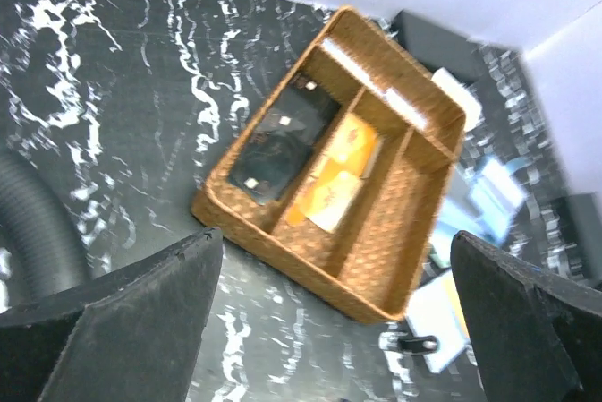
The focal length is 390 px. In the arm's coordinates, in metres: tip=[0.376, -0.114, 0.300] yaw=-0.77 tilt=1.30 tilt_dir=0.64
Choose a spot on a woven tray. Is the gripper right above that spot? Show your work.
Woven tray: pixel (343, 260)
Spot straight below the gripper: (190, 302)
Offset right in the picture ≈ 0.144 m
Offset up in the picture ≈ 0.047 m
Picture right, in the arm's axes = (cos(yaw), sin(yaw)) = (cos(-0.77), sin(-0.77)) = (0.718, -0.696)
Picture up, in the arm's axes = (-sin(yaw), cos(yaw)) = (0.696, 0.718)
Move = offset right × picture right + offset up × picture up = 0.144 × (0.718, -0.696) + 0.047 × (0.696, 0.718) = (0.136, -0.066) m
New position = tip + move = (0.376, -0.114) + (0.136, -0.066) = (0.512, -0.180) m
Distance to move = √(0.136² + (-0.066)²) = 0.151 m
Lined up (within 0.02 m)? 0.151 ≥ 0.02, so no
